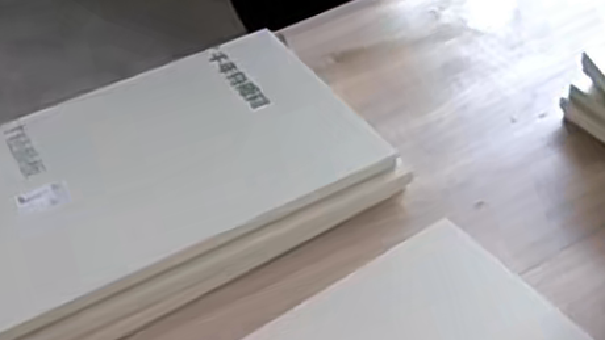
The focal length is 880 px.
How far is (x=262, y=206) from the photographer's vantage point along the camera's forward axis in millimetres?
1016

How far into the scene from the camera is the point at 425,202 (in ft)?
3.377

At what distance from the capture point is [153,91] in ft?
3.739

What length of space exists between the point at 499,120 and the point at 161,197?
46.3cm

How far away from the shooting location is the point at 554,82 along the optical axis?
1170mm

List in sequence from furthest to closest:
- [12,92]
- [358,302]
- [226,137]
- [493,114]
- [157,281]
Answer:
1. [12,92]
2. [493,114]
3. [226,137]
4. [157,281]
5. [358,302]

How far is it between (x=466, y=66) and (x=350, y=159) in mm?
303

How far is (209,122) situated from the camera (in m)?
1.078

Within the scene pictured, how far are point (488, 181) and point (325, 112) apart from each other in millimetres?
217

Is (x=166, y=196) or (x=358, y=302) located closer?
(x=358, y=302)

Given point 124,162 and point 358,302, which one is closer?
point 358,302

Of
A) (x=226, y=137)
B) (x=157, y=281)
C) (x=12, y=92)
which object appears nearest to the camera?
(x=157, y=281)

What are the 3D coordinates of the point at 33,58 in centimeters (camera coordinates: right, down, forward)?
(-76.0, -31.6, 247.5)

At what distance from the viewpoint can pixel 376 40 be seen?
50.23 inches

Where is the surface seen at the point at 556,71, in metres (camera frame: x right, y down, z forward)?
(0.349, -0.135, 1.192)

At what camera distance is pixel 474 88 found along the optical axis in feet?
3.969

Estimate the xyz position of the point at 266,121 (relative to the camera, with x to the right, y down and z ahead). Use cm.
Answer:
(-4.4, -6.0, 107.2)

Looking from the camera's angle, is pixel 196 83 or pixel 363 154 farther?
pixel 196 83

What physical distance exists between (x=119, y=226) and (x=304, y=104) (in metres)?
0.273

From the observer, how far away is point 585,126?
42.89 inches

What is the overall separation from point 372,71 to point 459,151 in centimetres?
18.1

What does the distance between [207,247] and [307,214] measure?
0.119m

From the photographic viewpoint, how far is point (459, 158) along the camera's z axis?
109.8cm
